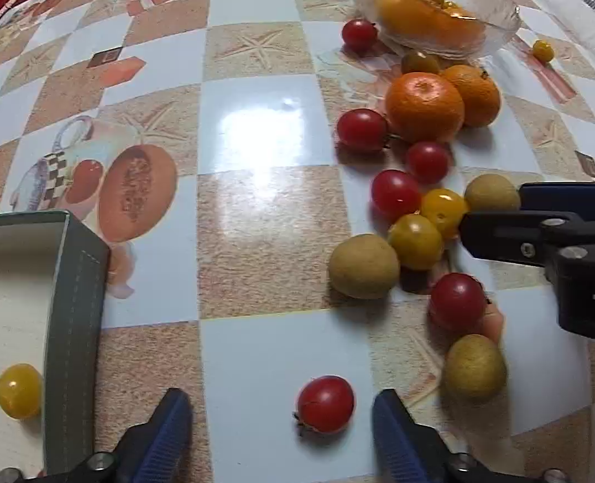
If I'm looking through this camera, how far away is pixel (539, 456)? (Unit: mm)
105 mm

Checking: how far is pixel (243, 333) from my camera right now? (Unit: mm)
123 mm

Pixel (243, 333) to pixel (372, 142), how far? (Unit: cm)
9.8 cm

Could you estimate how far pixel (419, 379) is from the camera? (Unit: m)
0.119 m

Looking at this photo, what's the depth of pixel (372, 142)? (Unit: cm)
14.5 cm

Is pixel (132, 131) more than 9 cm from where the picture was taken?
yep

